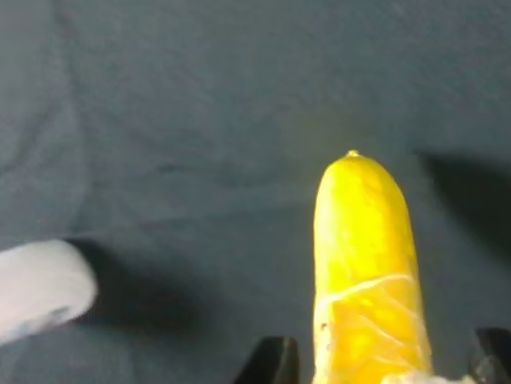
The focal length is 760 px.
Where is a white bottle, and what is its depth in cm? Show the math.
Location: (11, 294)
Edge pixels: (1, 253), (28, 334)
Span in the image = √((28 − 1)² + (334 − 253)²) = 85 px
Real span ≈ 3.6 cm
Depth = focal length × real span ÷ span in the image = 760 × 3.6 ÷ 85 = 32.2 cm
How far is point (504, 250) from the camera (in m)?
0.287
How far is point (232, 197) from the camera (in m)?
0.332
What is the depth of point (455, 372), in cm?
29.9
